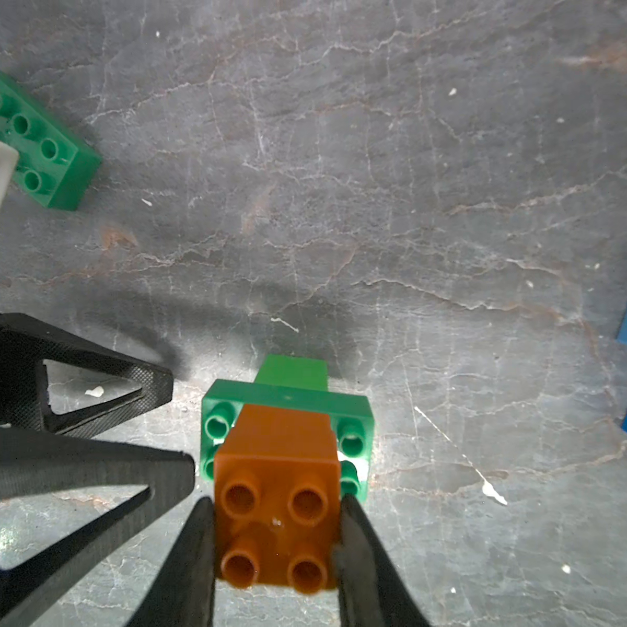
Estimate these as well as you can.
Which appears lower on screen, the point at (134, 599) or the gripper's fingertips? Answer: The point at (134, 599).
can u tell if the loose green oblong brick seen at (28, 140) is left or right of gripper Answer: Left.
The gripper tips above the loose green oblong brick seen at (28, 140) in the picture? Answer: No.
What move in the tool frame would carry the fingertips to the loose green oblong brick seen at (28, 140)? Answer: Left by 11.7 cm, then up by 8.2 cm, then forward by 11.6 cm.
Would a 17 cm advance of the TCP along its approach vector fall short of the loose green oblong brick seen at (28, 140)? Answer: No.
